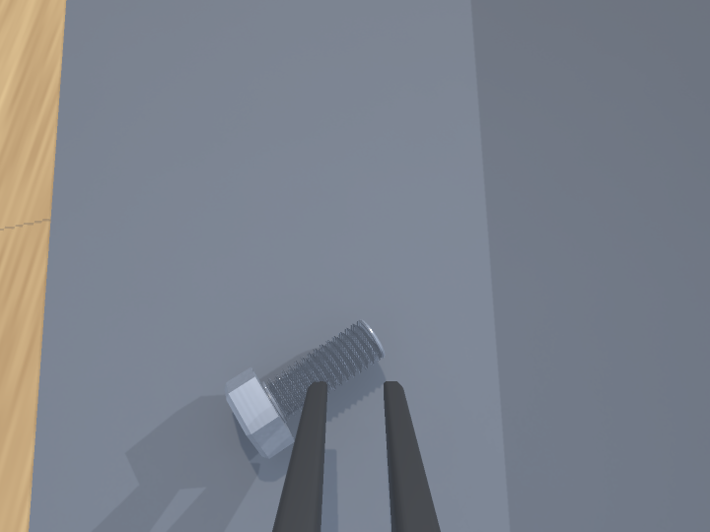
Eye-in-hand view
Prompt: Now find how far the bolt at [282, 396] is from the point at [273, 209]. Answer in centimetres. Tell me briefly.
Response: roughly 5.1 cm

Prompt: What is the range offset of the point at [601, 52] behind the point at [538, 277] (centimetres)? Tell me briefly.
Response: Close to 3.0 cm.

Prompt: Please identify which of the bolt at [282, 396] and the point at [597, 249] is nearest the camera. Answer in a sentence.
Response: It looks like the bolt at [282, 396] is nearer.

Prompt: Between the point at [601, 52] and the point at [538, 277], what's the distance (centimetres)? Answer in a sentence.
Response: It's about 7.9 cm.

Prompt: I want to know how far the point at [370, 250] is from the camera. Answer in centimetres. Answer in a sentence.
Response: It's 13.1 cm away.

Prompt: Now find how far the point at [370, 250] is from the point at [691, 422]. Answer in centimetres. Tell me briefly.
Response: roughly 8.1 cm

